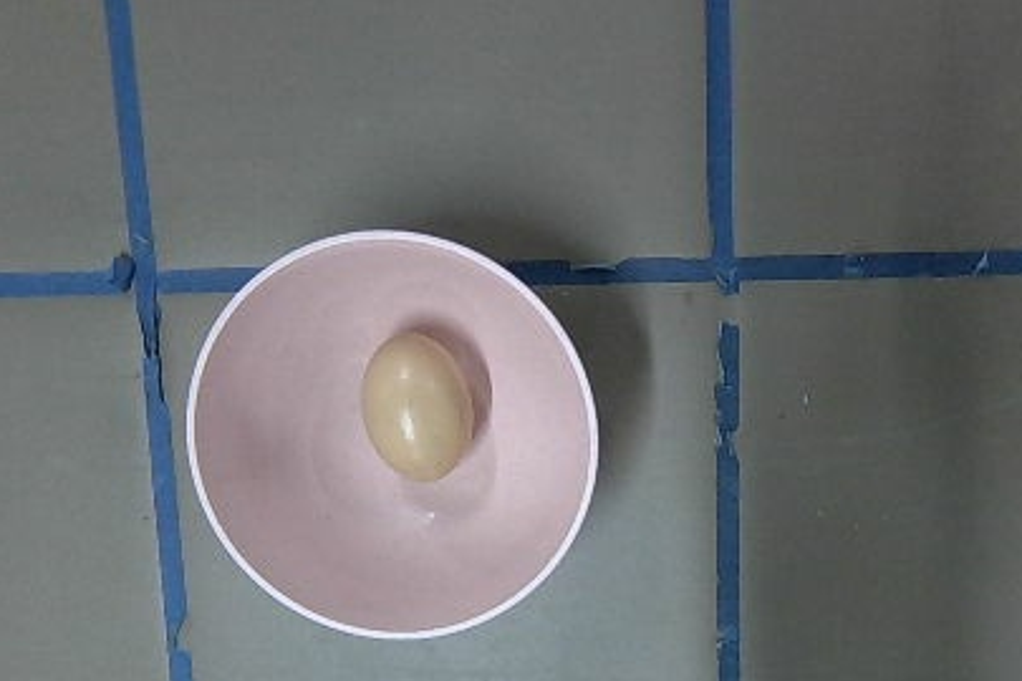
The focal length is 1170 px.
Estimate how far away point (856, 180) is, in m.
0.470
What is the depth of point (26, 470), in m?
0.499
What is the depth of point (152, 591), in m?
0.508
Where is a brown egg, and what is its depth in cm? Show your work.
Location: (417, 404)
Endpoints: (384, 343), (448, 471)
Apparent size = √((448 - 384)² + (471 - 343)²) = 143 px
Actual size ≈ 5.6 cm
Depth = focal length · actual size / apparent size = 1170 · 5.6 / 143 = 45.8 cm
